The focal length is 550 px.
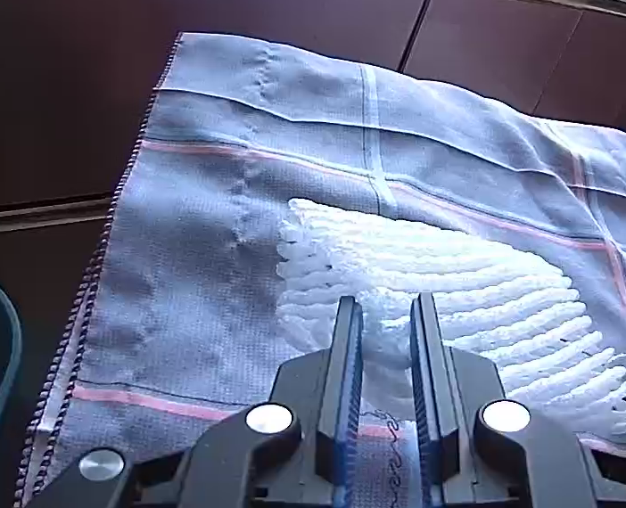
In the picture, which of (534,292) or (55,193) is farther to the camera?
(55,193)

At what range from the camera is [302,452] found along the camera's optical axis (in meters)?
0.08

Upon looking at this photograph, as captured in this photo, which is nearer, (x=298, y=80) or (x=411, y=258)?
(x=411, y=258)

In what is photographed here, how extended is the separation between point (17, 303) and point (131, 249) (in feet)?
1.87

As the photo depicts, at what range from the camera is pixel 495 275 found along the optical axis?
162mm

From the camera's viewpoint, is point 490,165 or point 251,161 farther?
point 490,165

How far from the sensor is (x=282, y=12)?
54.4 centimetres

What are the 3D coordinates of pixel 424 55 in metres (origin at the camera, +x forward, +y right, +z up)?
(0.682, 0.146, 0.261)

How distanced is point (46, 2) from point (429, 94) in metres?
0.35

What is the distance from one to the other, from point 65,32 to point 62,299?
399mm

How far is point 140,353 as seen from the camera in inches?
7.97

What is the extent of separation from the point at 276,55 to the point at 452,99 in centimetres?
13.5

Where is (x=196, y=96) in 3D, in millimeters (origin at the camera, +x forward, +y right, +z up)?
(310, -70, 91)

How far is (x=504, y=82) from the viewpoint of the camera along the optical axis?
798 millimetres

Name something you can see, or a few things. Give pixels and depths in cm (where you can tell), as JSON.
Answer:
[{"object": "checked tablecloth", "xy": [286, 151], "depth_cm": 30.0}, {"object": "white foam fruit net", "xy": [448, 300]}]

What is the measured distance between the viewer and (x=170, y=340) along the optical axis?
21.0 centimetres

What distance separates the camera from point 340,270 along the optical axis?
0.14m

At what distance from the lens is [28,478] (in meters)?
0.16
